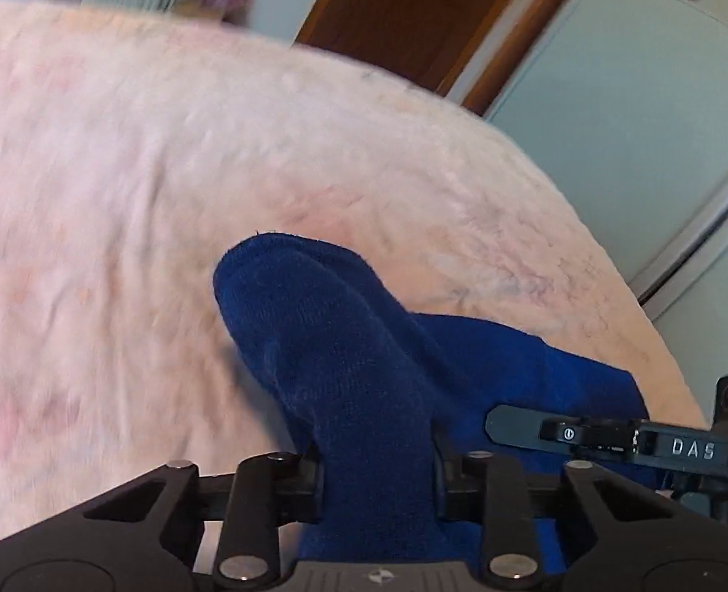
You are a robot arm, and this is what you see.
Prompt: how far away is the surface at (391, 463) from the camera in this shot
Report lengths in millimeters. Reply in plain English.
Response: I'd estimate 131 millimetres.

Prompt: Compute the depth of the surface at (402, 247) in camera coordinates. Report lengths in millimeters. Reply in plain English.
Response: About 319 millimetres from the camera.

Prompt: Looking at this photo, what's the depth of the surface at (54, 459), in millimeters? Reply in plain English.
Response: Estimated at 127 millimetres.

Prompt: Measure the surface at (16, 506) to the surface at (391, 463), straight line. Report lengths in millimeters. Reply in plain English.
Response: Somewhere around 128 millimetres.

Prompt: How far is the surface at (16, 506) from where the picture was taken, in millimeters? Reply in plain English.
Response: Its depth is about 108 millimetres.

